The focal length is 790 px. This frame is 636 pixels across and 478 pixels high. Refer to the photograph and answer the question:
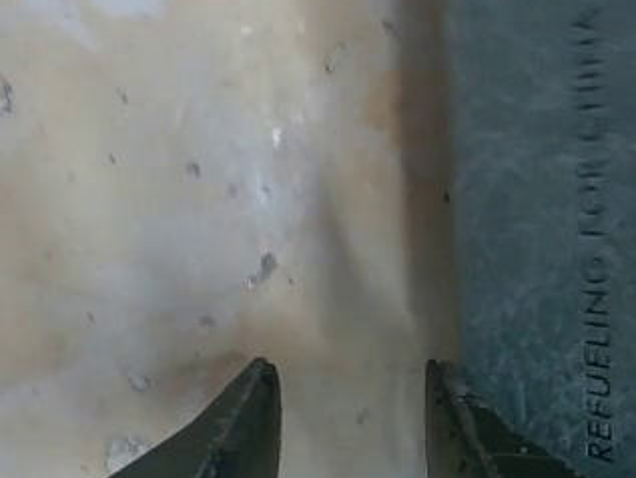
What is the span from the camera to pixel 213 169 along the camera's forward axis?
14.7cm

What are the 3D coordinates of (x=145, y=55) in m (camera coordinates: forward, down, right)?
(0.141, -0.032, -0.030)

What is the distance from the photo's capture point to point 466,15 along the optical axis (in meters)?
0.128

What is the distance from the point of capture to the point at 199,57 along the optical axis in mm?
144

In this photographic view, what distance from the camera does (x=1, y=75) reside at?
0.134 m

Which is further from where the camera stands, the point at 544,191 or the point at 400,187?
the point at 400,187

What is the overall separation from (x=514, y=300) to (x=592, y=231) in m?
0.019

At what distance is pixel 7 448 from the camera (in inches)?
5.43

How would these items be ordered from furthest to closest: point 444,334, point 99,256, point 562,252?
point 444,334 → point 99,256 → point 562,252

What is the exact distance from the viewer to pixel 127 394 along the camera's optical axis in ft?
0.473

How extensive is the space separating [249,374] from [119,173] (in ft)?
0.139

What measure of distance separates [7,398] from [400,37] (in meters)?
0.100

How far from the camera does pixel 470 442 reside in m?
0.101

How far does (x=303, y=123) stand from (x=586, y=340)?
0.218 ft

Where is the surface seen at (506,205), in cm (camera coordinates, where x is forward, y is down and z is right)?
(12.7, -0.5, 3.1)

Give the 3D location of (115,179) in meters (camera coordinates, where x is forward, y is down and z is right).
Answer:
(0.141, -0.010, -0.036)

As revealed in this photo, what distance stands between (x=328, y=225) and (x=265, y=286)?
0.017 m

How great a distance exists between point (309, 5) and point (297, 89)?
16mm

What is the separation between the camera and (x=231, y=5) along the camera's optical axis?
5.73 inches

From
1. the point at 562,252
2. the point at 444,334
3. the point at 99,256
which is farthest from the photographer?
the point at 444,334

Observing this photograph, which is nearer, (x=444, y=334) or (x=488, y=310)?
(x=488, y=310)

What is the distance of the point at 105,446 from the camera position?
143 millimetres

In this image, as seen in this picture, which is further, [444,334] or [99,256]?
[444,334]
